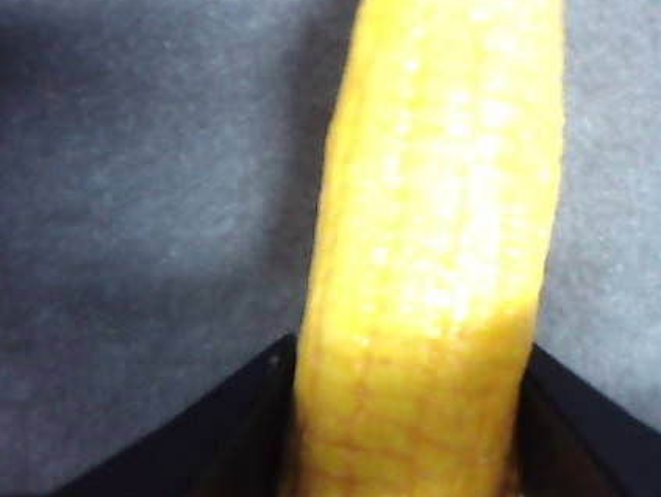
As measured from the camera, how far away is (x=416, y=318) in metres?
0.103

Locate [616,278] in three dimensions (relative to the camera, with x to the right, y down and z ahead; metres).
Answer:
(0.057, 0.006, 0.138)

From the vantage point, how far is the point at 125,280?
0.529 ft

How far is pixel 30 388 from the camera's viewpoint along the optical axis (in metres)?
0.170

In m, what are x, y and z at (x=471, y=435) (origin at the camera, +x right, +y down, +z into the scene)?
(0.021, 0.028, 0.105)

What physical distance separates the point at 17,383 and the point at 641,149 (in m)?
0.145

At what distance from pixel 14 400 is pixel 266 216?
7.3 cm

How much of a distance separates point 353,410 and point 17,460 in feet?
0.338

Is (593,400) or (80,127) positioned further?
(80,127)

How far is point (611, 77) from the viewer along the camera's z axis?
5.26 inches

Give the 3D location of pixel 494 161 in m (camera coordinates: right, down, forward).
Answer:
(0.024, -0.013, 0.103)

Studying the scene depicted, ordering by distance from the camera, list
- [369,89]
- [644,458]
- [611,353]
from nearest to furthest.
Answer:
1. [644,458]
2. [369,89]
3. [611,353]

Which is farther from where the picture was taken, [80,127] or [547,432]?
[80,127]

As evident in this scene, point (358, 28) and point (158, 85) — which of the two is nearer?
point (358, 28)

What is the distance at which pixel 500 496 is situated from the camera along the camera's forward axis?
0.109m

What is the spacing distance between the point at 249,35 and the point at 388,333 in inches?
3.03

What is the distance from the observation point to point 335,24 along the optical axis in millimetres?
144

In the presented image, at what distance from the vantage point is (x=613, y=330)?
14.0 cm

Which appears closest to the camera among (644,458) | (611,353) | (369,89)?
(644,458)

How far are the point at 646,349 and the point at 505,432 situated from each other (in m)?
0.048

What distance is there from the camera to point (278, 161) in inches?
5.93

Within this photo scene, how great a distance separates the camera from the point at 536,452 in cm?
10.8

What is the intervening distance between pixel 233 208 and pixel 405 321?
0.063 m
